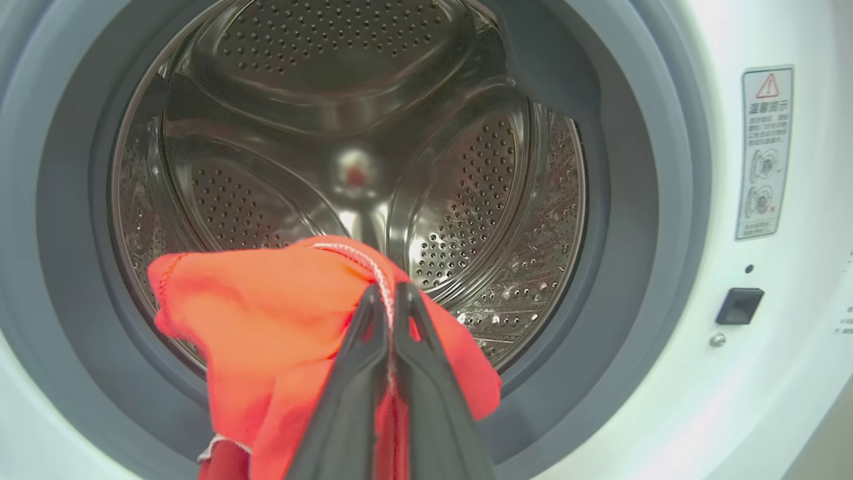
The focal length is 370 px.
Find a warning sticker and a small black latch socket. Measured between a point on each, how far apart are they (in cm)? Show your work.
Warning sticker: pixel (764, 151), depth: about 14.0 cm
Small black latch socket: pixel (737, 307), depth: about 16.6 cm
Offset in the image plane: about 6.9 cm
Depth offset = 16.6 - 14.0 = 2.6 cm
Total distance = sqrt(offset in the image plane^2 + depth offset^2) = sqrt(6.9^2 + 2.6^2) = 7.4 cm
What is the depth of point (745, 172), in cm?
14.2
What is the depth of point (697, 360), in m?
0.177
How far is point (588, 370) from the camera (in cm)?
20.3
